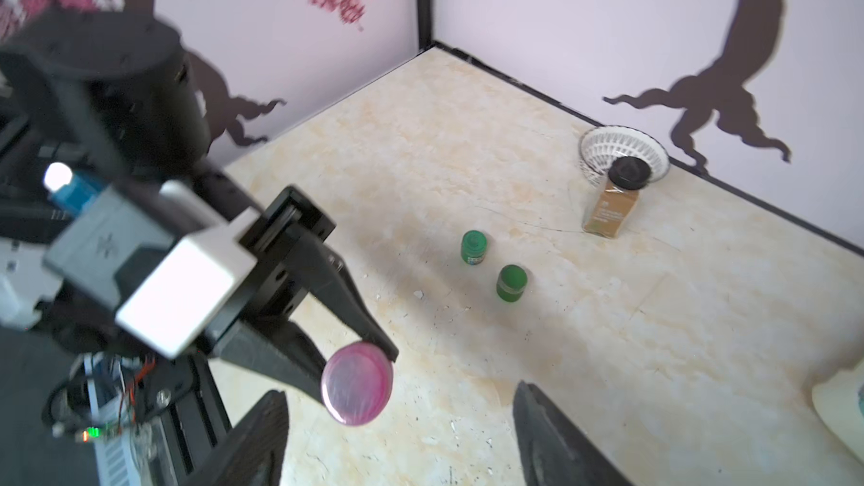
(1) How far must the end effector move forward until its tips are level with the lid at (x=355, y=378)?
a. 2.2 centimetres
b. 15.6 centimetres
c. 4.2 centimetres
d. 8.1 centimetres
Solution: c
(2) what sideways move puts the gripper in line with the lid at (x=355, y=378)?
a. left by 2.1 centimetres
b. right by 2.1 centimetres
Solution: a
